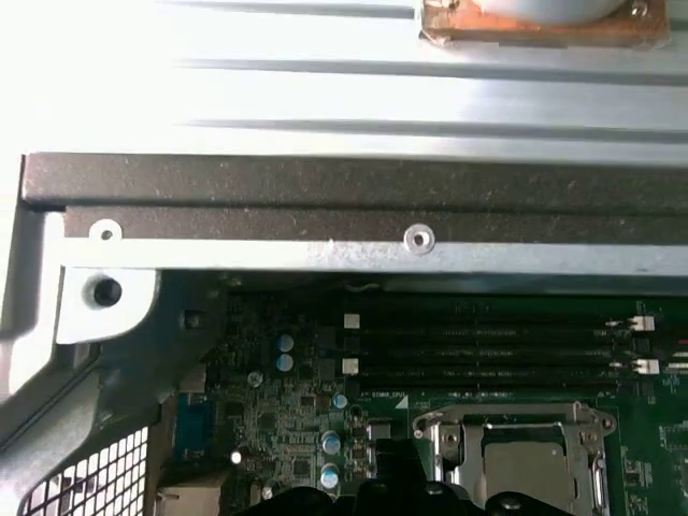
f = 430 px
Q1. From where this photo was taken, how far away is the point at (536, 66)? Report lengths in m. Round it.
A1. Its depth is about 0.25m.

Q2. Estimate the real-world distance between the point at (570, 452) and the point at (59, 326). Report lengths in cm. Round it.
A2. ~22cm

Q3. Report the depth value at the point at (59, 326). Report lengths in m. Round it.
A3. It's about 0.07m away.

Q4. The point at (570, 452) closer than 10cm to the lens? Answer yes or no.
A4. No.

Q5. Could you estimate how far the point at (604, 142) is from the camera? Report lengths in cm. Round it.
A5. Close to 24cm.

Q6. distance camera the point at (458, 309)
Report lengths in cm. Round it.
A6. It's roughly 22cm from the lens.

